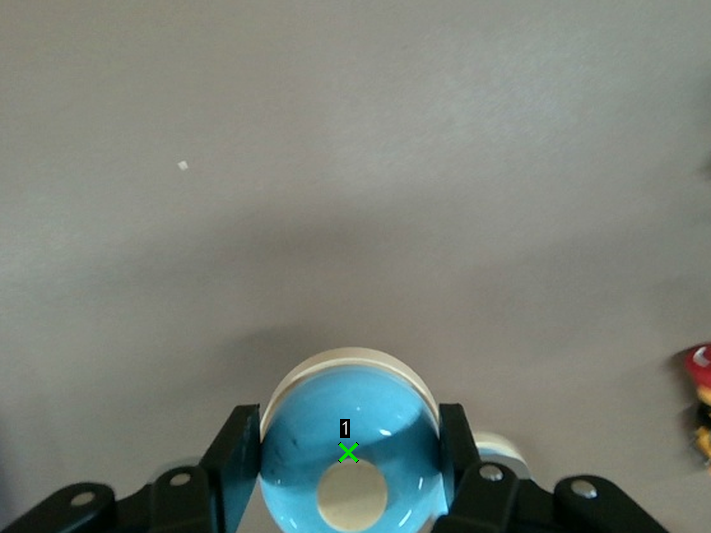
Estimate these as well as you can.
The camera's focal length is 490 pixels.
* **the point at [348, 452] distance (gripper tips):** 3cm
